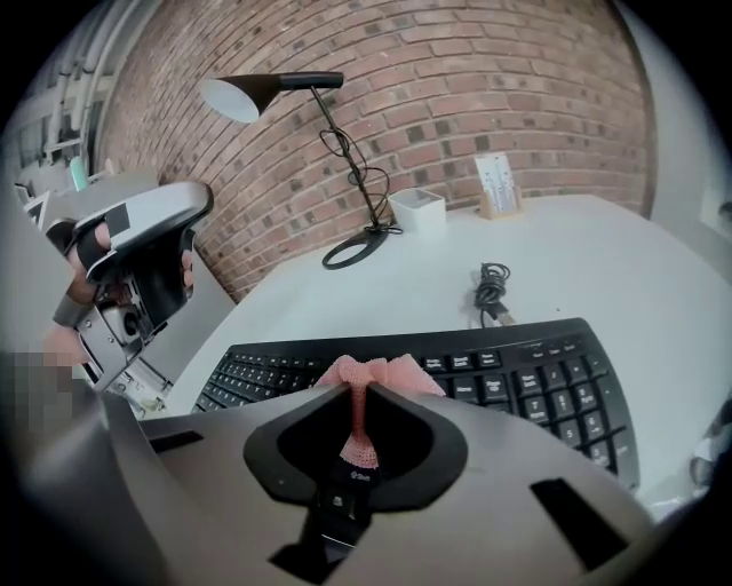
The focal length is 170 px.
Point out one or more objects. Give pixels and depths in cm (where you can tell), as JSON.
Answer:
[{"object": "cloth", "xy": [378, 371], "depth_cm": 10.6}, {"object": "keyboard", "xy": [527, 366]}]

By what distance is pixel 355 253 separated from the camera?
1.393 ft

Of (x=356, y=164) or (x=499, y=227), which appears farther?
(x=356, y=164)

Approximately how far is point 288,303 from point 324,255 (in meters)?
0.223

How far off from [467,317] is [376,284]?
14.6cm

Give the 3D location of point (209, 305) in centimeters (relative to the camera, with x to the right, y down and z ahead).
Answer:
(-71.3, 3.5, 65.7)

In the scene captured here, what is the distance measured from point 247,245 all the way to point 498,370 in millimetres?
842

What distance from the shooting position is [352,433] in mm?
97

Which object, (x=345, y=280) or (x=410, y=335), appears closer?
(x=410, y=335)

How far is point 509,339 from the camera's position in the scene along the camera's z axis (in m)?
0.104

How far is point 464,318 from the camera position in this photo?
16.2 centimetres

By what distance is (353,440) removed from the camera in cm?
9.7

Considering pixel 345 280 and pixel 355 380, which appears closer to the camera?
pixel 355 380

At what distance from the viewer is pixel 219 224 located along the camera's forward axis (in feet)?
1.945

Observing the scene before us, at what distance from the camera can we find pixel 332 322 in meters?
0.238

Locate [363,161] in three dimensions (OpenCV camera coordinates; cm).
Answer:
(0.4, -38.4, 41.5)

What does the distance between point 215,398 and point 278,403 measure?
192 mm

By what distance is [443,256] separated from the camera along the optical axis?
0.267 metres
